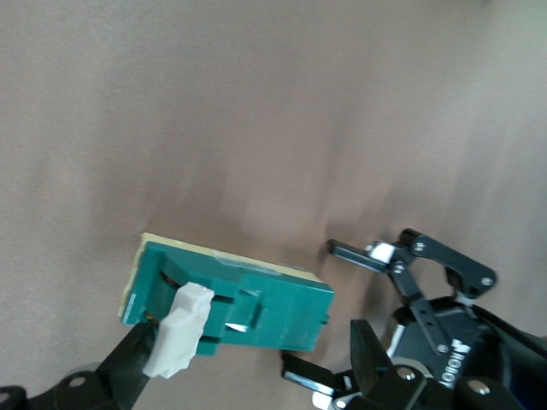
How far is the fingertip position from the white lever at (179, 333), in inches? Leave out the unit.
1.8
